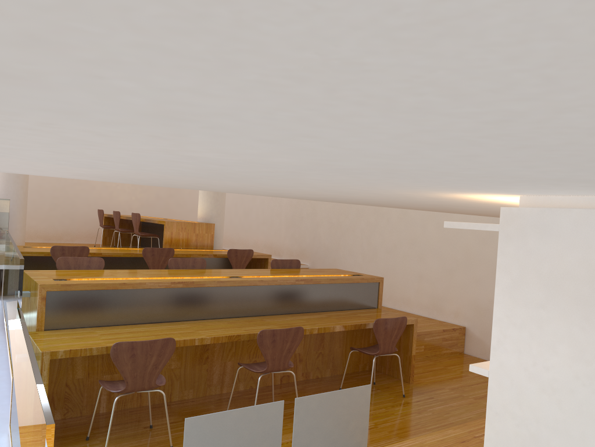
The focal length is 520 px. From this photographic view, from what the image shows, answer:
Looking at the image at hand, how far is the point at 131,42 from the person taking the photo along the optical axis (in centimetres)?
25

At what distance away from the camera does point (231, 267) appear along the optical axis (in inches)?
305

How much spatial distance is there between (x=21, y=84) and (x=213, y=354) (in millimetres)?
3967

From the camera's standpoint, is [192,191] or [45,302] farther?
[192,191]

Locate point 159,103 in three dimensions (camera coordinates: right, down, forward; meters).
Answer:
(-0.11, -0.09, 0.40)

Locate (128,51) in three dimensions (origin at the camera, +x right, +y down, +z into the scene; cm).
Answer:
(-9, -9, 27)

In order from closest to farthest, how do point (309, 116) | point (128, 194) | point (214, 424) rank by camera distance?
point (309, 116), point (214, 424), point (128, 194)

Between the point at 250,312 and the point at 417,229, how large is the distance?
125 inches

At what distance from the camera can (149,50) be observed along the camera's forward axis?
265 millimetres

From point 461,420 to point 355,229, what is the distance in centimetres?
405

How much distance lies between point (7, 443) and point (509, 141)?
12.4 feet

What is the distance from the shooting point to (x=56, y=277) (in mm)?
3733

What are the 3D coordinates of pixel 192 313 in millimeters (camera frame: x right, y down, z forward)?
(-827, 708, 4064)

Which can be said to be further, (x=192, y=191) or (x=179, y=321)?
(x=192, y=191)

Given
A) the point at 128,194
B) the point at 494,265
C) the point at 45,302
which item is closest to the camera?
the point at 45,302

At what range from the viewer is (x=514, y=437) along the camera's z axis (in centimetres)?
110

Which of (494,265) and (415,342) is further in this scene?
(494,265)

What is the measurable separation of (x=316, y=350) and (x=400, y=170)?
163 inches

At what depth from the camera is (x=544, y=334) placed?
1.06 m

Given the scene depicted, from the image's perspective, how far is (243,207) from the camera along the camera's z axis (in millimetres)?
10532

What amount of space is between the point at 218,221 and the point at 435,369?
417cm

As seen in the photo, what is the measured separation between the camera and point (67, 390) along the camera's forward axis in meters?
3.50

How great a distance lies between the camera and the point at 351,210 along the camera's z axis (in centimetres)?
783
